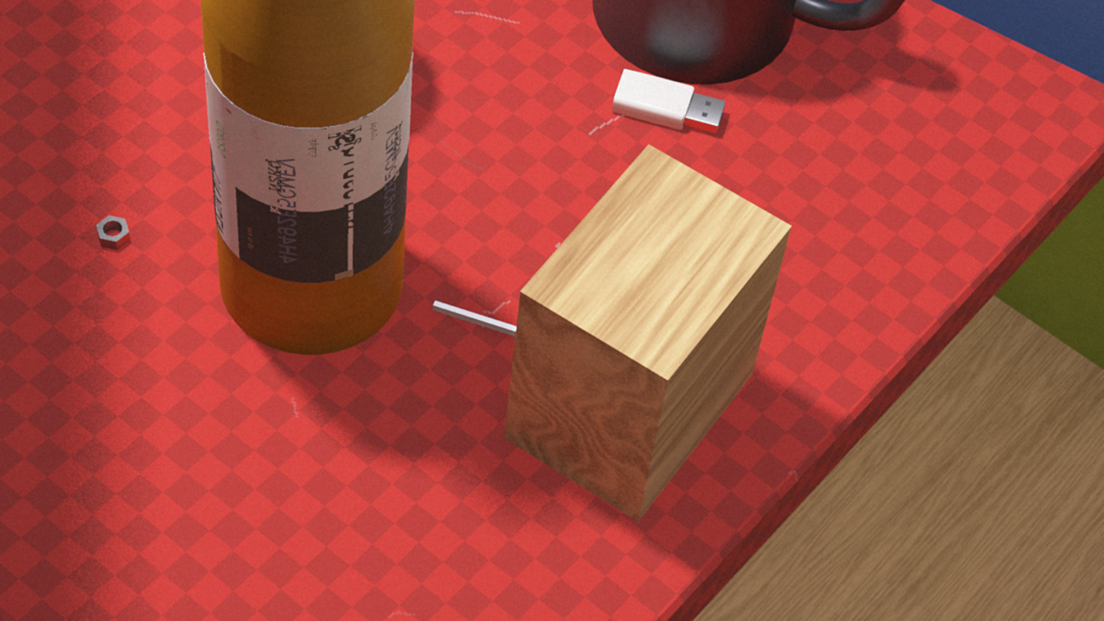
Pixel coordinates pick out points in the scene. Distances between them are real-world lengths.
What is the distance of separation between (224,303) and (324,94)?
134mm

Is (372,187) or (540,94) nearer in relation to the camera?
(372,187)

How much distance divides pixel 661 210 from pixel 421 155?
0.441 feet

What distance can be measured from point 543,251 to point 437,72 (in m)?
0.085

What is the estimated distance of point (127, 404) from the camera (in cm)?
74.7

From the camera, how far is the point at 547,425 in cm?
72.8

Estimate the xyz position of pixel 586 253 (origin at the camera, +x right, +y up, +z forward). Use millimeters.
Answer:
(10, 17, 694)

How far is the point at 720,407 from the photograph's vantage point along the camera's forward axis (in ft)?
2.476

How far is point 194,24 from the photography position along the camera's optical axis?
0.839 m

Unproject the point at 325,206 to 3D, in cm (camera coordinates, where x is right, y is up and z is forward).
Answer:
(-6.7, 3.1, 69.9)

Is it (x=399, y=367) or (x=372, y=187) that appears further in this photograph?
(x=399, y=367)

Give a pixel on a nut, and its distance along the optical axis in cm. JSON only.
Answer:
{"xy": [113, 225], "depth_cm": 78.3}

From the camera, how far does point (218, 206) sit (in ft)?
2.384

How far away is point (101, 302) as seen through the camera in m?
0.768

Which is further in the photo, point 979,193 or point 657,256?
point 979,193

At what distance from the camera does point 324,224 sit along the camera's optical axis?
70.6 cm

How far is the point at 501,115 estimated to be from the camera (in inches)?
32.51

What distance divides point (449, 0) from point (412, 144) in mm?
68
